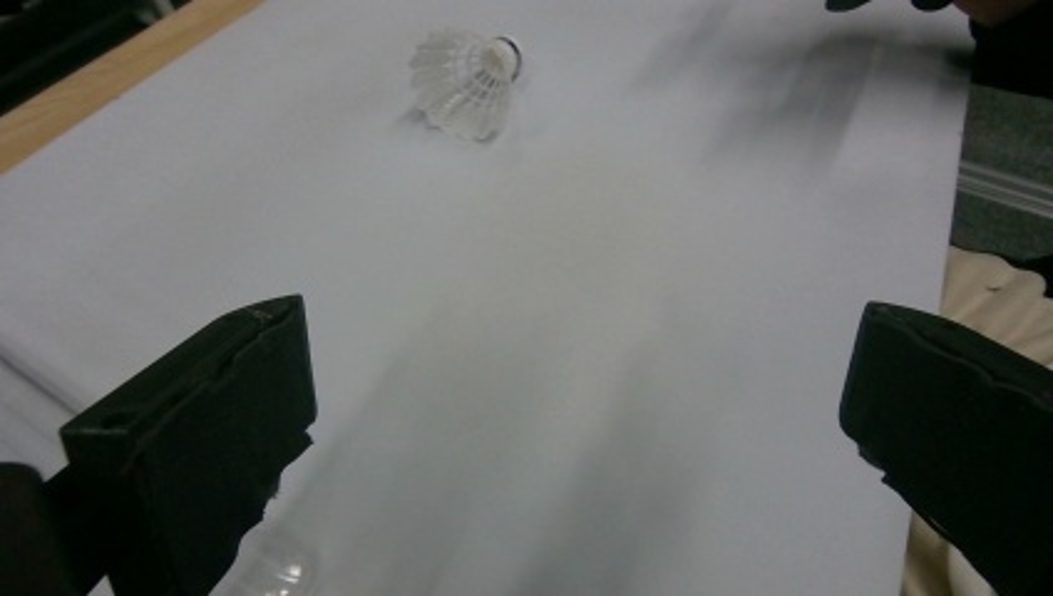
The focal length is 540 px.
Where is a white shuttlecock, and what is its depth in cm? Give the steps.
Position in the image: (465, 65)
Opposite edges: (413, 77), (507, 91)
Apparent size = √((507 - 413)² + (91 - 77)²) = 95 px
Real size ≈ 5.9 cm
Depth = focal length × real size / apparent size = 540 × 5.9 / 95 = 33.5 cm
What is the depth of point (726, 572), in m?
0.193
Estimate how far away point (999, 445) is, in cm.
6.3
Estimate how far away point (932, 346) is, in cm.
7.2
